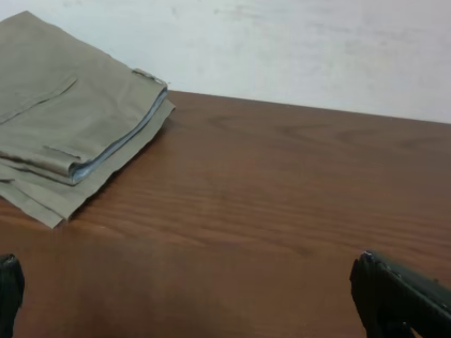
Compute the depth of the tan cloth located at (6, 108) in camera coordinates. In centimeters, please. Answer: Close to 38.8 cm.
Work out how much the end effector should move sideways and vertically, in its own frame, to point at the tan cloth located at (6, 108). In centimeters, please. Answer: In the gripper's own frame, pointing the fingers straight at the tan cloth located at (6, 108) calls for a shift of 20.4 cm to the left and 5.9 cm down.
